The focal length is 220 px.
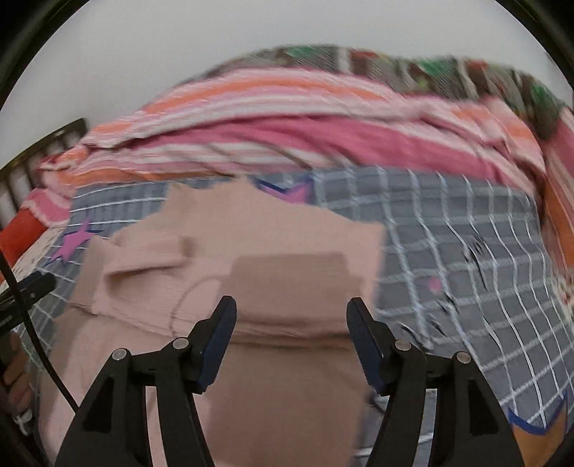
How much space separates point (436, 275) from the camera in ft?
0.629

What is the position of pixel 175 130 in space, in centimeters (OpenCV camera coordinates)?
(-19.8, -19.6, 30.5)

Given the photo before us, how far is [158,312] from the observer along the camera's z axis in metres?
0.168

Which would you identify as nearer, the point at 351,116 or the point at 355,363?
the point at 355,363

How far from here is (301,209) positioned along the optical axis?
28.0 cm

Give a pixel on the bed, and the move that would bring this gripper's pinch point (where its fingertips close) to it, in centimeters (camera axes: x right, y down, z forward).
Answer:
(466, 234), offset (21.9, -5.0, 8.5)

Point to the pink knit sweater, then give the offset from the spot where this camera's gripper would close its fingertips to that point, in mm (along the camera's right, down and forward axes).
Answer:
[251, 252], offset (-45, -29, 110)

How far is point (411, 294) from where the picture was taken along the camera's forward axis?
0.603 feet

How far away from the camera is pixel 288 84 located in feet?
0.905

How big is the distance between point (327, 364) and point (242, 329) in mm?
70

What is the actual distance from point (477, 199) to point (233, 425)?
36.5 cm

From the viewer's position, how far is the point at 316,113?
263 mm

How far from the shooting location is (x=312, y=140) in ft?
0.908

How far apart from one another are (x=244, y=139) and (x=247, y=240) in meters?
0.158

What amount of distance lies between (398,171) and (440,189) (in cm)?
6.3

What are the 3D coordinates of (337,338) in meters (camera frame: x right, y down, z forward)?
(0.033, 0.069, 0.150)

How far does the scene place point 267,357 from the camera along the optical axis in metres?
0.148

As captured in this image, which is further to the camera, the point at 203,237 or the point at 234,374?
the point at 203,237
